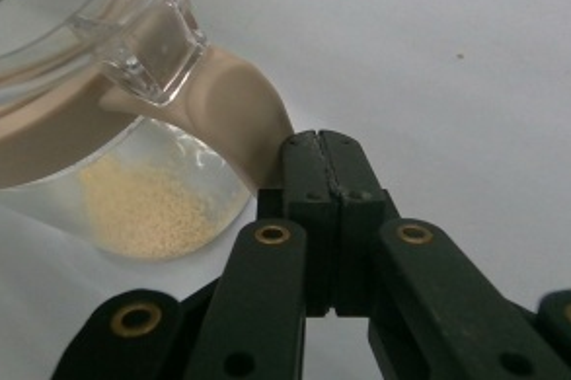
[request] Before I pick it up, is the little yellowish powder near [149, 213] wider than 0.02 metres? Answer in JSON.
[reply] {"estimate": true}
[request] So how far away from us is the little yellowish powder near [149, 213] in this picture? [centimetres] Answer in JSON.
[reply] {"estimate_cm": 16.6}
